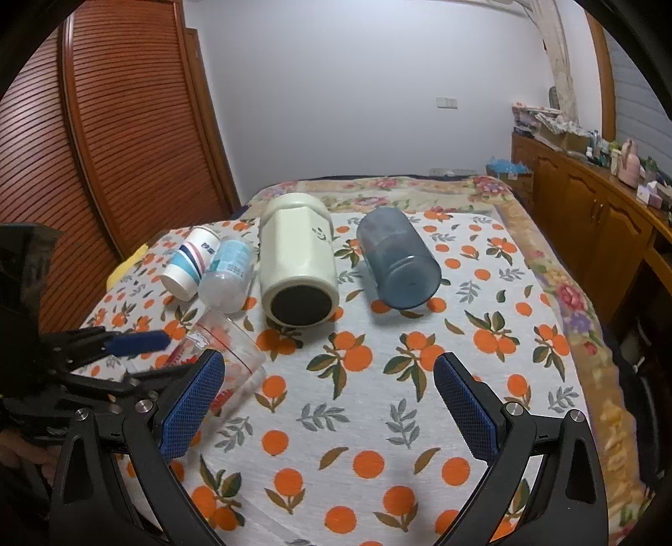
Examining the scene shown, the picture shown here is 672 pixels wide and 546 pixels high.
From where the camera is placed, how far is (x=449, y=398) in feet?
0.300

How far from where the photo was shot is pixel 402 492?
0.121 meters

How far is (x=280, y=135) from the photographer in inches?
76.88

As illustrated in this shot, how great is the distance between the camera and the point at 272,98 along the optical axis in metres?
1.741

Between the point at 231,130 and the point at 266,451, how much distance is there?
248.0cm

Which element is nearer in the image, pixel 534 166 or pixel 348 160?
pixel 534 166

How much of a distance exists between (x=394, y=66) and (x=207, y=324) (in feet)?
7.057

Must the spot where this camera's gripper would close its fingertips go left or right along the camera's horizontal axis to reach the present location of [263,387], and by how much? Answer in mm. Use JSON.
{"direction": "left", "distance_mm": 56}

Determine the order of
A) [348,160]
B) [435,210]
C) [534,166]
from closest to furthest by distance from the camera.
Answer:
[435,210]
[534,166]
[348,160]

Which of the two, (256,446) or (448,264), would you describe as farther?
(448,264)

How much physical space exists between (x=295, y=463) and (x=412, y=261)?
186 mm

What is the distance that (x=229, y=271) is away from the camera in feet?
0.844

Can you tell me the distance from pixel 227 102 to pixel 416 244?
239.6 centimetres

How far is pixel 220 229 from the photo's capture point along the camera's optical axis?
46.8 centimetres

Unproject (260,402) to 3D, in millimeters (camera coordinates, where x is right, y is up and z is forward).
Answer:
(-56, -101, 190)

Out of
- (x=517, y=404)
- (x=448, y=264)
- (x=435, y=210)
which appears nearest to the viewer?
(x=517, y=404)

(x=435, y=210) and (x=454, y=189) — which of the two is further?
(x=454, y=189)

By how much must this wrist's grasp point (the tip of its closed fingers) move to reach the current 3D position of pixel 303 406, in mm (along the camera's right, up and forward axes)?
(-21, -63, 55)

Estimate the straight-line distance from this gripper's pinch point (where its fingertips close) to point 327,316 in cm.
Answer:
10.8

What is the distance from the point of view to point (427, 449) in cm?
14.1

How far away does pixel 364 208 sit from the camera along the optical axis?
1.061m

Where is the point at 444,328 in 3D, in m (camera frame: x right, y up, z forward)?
(0.107, -0.046, 0.220)

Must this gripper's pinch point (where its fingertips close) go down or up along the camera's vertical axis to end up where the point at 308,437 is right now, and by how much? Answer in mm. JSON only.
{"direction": "down", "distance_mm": 79}

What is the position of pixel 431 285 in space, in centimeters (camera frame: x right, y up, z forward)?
(9.4, -0.7, 22.6)

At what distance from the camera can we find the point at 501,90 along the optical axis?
1309mm

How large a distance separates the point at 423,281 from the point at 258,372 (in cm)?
16.8

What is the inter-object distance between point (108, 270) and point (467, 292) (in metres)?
1.034
